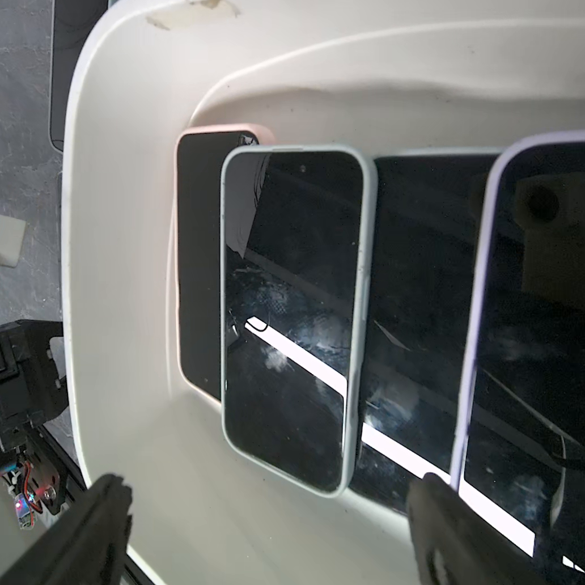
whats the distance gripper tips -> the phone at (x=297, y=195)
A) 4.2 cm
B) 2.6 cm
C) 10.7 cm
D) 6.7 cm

C

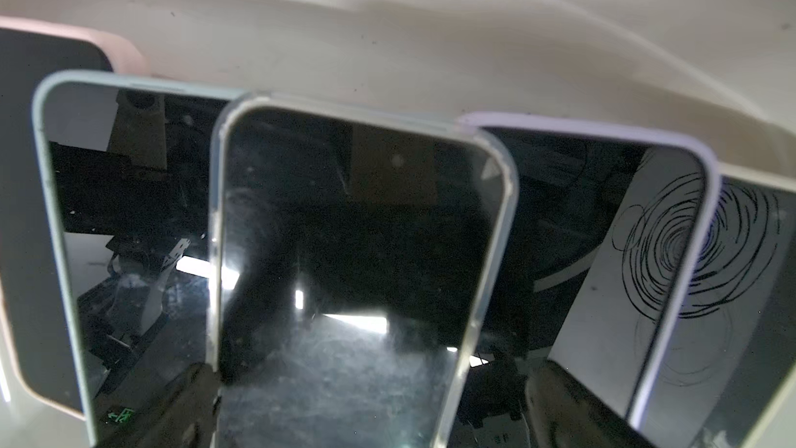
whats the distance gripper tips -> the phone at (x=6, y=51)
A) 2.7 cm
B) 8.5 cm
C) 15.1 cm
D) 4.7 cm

C

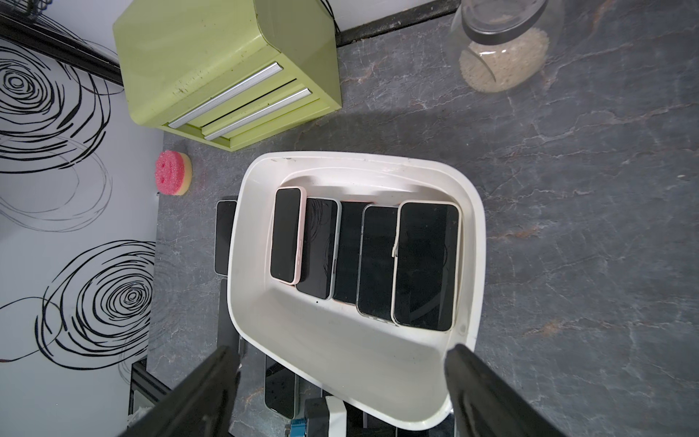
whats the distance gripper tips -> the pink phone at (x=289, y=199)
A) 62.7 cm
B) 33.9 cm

B

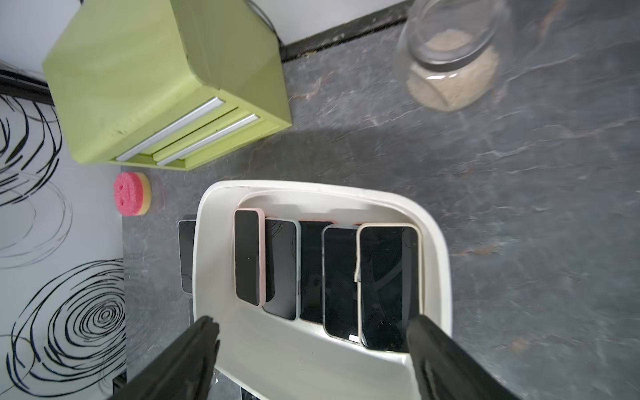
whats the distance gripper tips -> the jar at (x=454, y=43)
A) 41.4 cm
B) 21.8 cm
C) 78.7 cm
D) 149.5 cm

B

